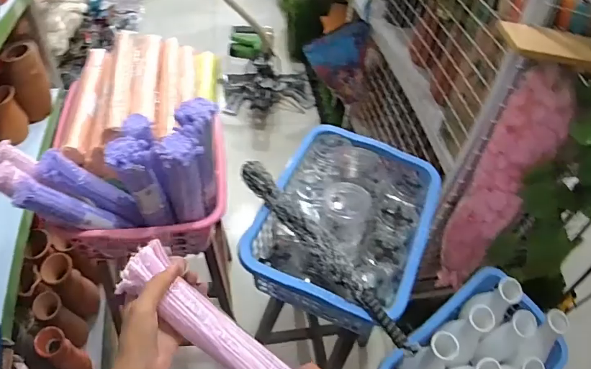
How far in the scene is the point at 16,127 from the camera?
1.034 metres

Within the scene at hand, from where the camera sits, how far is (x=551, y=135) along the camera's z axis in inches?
30.28

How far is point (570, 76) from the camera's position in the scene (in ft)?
2.316

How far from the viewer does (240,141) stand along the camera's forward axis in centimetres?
211.6

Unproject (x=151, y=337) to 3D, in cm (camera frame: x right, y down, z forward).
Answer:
(-13.0, 14.2, 37.3)

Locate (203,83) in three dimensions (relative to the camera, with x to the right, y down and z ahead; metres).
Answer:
(-0.176, -0.198, 0.831)

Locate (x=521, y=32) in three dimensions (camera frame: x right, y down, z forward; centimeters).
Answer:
(39.6, -25.9, 65.7)

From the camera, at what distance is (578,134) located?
712mm

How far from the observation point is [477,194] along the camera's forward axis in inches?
36.56

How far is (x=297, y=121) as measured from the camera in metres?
2.133

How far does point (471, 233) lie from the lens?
38.73 inches

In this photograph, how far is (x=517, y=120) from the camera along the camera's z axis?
2.668 feet

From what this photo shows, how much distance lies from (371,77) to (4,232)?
133.2 centimetres
